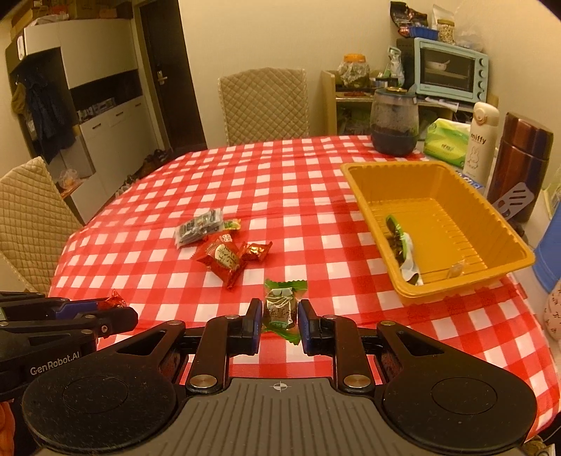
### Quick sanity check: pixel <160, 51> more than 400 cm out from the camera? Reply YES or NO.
NO.

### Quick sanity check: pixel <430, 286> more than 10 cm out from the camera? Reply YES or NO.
YES.

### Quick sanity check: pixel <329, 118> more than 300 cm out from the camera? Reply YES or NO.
NO.

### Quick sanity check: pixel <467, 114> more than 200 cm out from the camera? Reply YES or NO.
NO.

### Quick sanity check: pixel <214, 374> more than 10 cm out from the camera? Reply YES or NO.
NO.

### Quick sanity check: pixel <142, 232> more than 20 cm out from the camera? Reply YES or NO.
YES.

